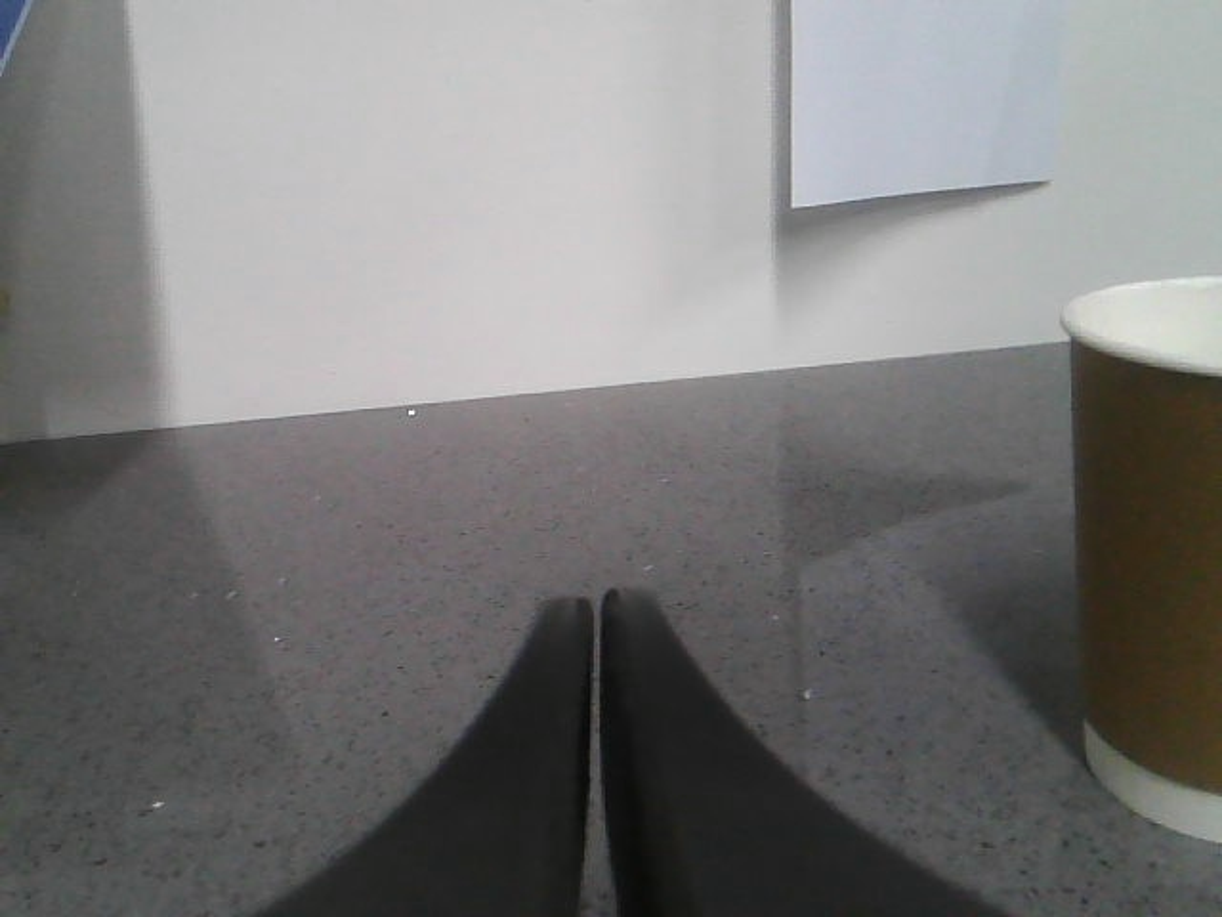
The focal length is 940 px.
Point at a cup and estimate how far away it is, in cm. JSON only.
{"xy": [1150, 574], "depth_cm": 23.2}
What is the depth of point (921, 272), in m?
0.652
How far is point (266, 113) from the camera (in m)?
0.599
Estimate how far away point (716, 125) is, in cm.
61.5
